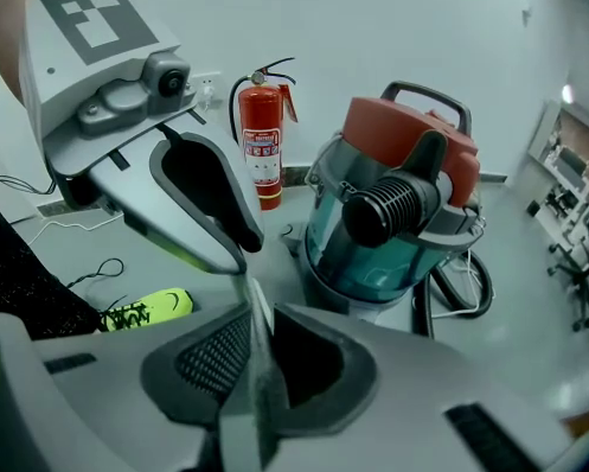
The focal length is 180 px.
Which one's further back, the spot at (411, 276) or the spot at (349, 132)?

the spot at (411, 276)

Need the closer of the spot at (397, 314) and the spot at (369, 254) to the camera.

the spot at (369, 254)

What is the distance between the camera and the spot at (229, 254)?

0.100 metres

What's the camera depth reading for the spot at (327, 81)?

0.472 metres

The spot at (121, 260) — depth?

0.421 metres

